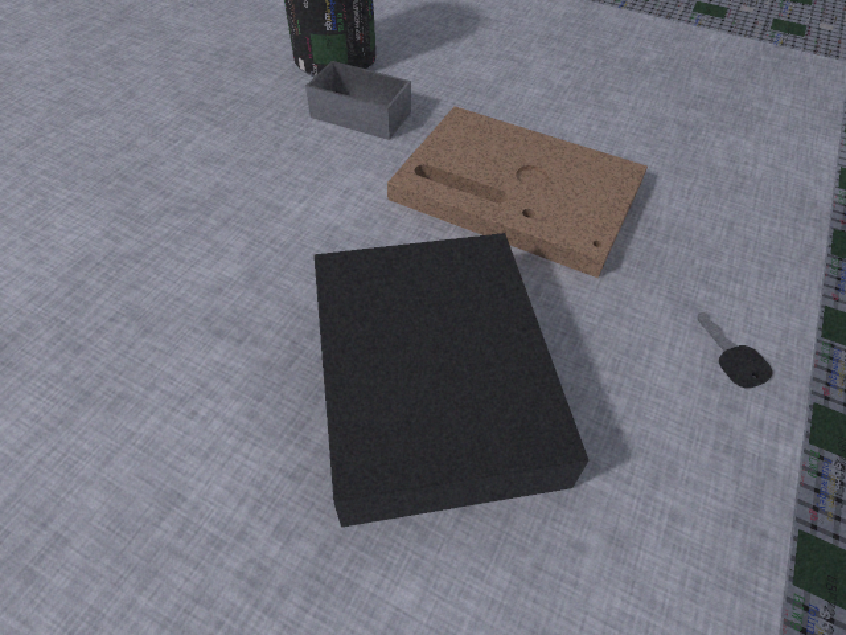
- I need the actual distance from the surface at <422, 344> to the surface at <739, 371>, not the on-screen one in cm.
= 18.2
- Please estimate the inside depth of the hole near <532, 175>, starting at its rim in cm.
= 0.4
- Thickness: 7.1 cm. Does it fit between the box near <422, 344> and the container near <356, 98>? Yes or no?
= yes
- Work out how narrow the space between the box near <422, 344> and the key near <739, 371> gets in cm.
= 10.7
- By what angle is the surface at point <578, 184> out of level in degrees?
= 0
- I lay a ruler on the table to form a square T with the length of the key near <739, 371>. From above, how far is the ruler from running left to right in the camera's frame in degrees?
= 23
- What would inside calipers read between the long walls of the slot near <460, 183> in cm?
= 1.4
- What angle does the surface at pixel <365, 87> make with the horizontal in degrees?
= 90
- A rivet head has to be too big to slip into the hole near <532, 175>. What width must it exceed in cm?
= 2.3
